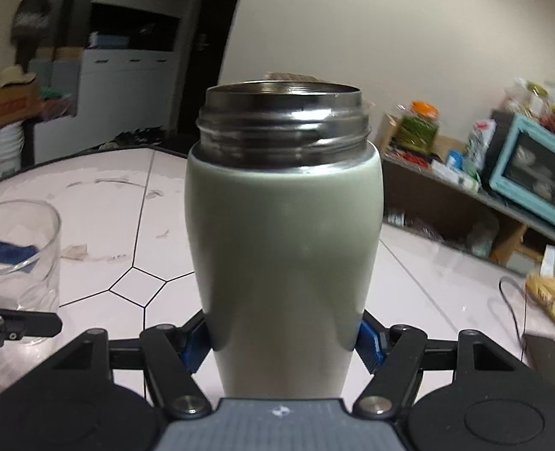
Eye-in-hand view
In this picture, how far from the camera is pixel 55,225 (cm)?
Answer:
18.1 cm
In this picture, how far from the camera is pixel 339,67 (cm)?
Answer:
114.2 cm
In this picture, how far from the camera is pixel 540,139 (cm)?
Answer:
76.3 cm
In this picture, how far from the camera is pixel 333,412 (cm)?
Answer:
5.2 cm
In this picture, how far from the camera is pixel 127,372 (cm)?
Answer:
20.1 cm
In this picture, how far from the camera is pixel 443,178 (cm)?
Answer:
87.0 cm
